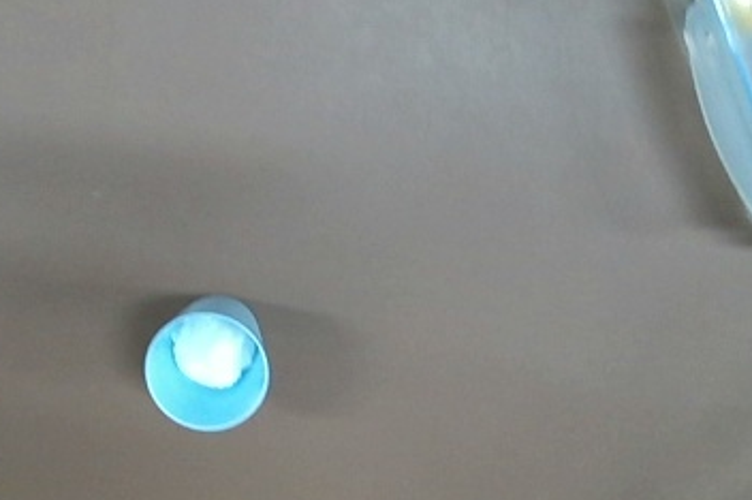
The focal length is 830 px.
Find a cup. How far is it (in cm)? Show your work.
Position in the image: (206, 370)
Opposite edges: (186, 308), (226, 427)
Size in the image = sqrt((226 - 186)^2 + (427 - 308)^2) = 126 px
Real size ≈ 8.2 cm
Distance from the camera = focal length * real size / size in the image = 830 * 8.2 / 126 = 54.0 cm
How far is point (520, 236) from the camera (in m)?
0.57
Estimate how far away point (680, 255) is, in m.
0.57
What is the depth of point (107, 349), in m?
0.60
